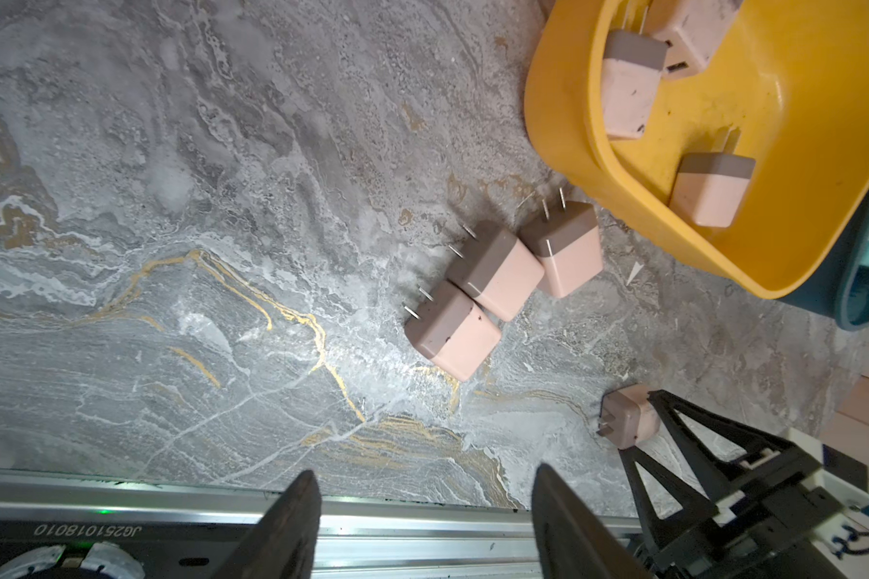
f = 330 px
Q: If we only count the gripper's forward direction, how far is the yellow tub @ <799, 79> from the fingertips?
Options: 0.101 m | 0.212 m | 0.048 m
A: 0.212 m
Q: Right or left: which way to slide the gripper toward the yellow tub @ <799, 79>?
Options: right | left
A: right
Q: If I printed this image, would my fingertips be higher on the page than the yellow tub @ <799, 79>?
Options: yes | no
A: no
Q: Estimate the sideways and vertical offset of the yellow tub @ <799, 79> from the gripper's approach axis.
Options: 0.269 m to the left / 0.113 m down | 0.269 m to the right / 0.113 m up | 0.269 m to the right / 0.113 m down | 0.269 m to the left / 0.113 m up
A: 0.269 m to the right / 0.113 m up
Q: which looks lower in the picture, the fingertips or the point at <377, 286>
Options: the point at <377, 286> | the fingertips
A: the fingertips
